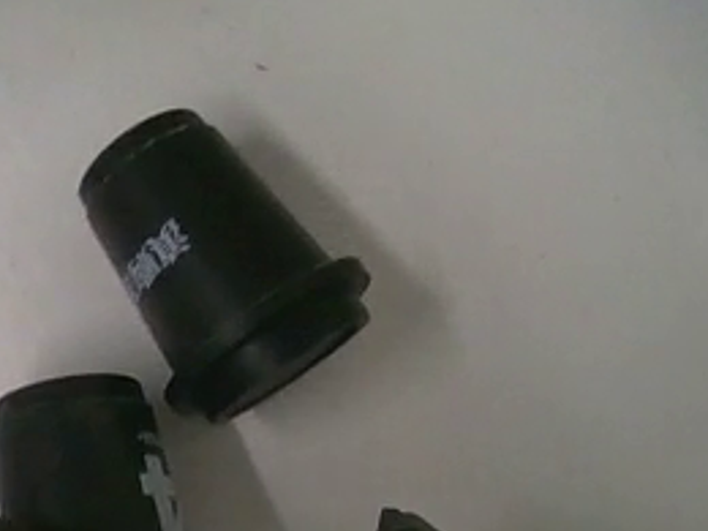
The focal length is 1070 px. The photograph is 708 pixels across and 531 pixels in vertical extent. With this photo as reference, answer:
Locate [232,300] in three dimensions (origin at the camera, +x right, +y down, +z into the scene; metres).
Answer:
(-0.017, 0.005, 0.150)

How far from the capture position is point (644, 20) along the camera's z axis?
21.1 cm

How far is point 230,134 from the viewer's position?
0.187 metres

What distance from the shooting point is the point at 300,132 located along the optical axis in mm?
190

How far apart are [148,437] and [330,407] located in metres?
0.039

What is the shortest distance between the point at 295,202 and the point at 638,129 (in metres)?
0.065

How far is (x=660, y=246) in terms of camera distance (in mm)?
203

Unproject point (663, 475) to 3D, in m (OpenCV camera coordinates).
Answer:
(0.054, 0.037, 0.195)

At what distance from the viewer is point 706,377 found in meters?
0.200

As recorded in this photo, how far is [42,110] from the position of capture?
0.179 m

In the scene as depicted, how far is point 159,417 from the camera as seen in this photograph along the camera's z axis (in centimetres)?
17.3

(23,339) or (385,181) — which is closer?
(23,339)

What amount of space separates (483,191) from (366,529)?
6.3 centimetres

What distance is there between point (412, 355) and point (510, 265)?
0.079 feet

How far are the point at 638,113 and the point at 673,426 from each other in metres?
0.057

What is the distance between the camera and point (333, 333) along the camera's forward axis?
153 millimetres

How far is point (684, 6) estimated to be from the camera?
0.214 m

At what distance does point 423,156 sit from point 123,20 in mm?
57

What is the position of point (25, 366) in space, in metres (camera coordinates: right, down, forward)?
(-0.053, 0.016, 0.169)
